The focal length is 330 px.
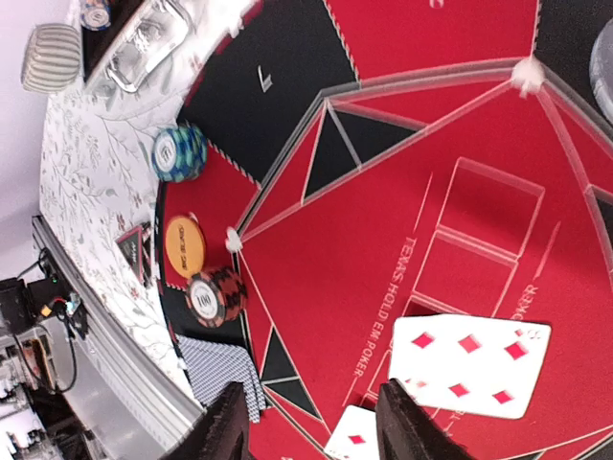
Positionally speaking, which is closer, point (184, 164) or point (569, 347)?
point (569, 347)

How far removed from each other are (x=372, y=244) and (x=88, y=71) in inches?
12.60

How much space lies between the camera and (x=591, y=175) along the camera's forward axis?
4.36 inches

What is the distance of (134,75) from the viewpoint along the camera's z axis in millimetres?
259

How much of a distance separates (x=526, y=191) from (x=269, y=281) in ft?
0.525

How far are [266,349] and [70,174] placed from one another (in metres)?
0.377

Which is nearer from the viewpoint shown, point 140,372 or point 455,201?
point 455,201

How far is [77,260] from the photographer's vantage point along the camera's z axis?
1.293 ft

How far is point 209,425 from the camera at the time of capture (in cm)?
6.7

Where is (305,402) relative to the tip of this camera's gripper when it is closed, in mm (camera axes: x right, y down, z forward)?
(-3, 73, 119)

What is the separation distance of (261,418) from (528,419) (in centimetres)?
20.0

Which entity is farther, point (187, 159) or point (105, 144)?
point (105, 144)

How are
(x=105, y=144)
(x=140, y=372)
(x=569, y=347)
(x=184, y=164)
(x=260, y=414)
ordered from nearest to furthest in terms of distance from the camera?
(x=569, y=347) → (x=184, y=164) → (x=260, y=414) → (x=105, y=144) → (x=140, y=372)

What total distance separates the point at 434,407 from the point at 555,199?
0.134 metres

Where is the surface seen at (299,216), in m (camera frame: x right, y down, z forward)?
(-0.005, -0.007, 0.193)

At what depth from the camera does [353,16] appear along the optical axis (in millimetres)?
156

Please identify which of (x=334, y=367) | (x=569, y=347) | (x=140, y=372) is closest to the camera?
(x=569, y=347)

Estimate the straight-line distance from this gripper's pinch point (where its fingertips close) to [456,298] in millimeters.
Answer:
97

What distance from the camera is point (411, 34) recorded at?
14.3 cm

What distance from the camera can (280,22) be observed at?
180 mm

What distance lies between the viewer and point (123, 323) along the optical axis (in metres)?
0.340

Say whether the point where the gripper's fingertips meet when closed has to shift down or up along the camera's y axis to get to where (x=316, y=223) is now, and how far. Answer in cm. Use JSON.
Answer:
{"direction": "up", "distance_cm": 5.5}

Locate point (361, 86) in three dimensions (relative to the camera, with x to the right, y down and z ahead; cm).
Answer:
(2.9, -7.5, 16.2)

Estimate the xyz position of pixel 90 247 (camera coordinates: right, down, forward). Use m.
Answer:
(-0.282, 0.025, 0.358)

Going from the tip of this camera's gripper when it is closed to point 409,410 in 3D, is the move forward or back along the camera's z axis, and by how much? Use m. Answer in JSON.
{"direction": "back", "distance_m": 0.023}

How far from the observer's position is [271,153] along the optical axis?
0.196 metres

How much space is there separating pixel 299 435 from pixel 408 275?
0.528ft
